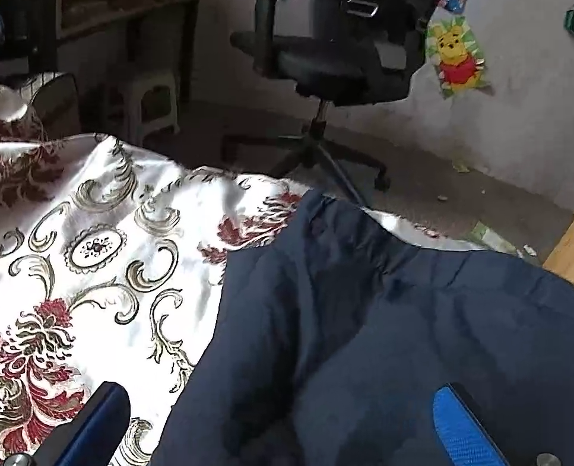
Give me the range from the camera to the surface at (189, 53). Around 1626 mm
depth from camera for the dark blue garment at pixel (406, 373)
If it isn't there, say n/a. Around 187 mm
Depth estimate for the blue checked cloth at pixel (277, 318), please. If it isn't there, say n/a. n/a
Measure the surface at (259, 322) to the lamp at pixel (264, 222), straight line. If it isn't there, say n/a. n/a
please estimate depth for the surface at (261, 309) Around 211 mm
